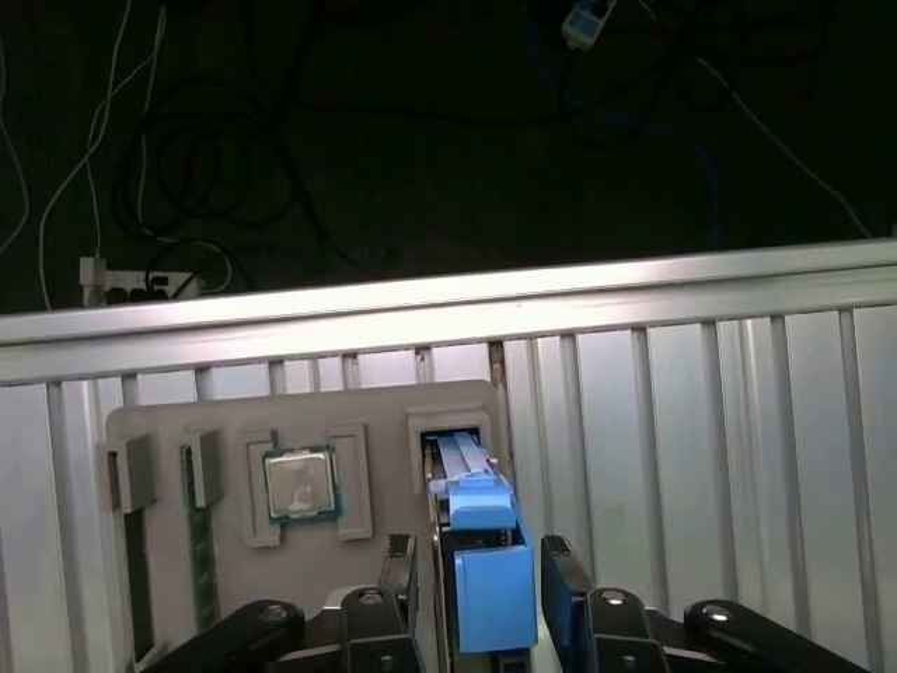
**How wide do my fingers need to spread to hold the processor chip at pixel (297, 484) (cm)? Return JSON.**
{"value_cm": 3.5}

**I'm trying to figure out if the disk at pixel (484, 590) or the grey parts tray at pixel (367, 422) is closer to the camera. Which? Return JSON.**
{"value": "disk"}

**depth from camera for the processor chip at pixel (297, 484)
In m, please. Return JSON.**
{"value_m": 0.278}

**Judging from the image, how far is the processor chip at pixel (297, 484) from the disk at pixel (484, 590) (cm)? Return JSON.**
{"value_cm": 16.0}

